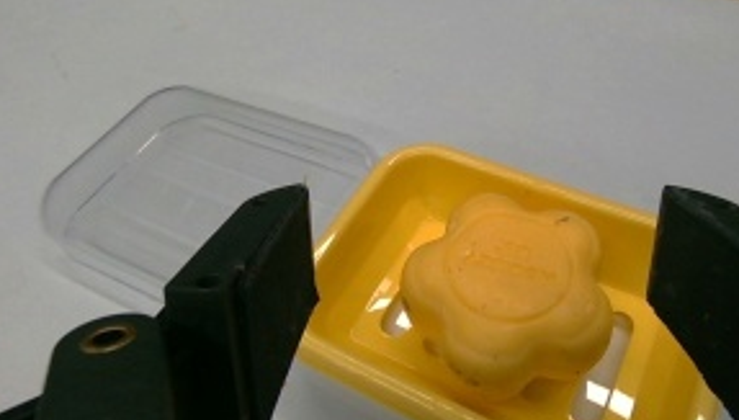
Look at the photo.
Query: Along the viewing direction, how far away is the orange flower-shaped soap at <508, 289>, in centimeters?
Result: Its depth is about 15.6cm.
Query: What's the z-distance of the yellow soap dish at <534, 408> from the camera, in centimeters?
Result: I'd estimate 17.1cm.
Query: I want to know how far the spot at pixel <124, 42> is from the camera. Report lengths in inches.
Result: Roughly 14.0in from the viewpoint.
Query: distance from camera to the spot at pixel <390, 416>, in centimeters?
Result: About 18.8cm from the camera.
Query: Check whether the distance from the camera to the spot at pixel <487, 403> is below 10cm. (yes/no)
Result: No
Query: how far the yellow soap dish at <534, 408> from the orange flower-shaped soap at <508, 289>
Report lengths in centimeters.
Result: That's roughly 4.4cm.
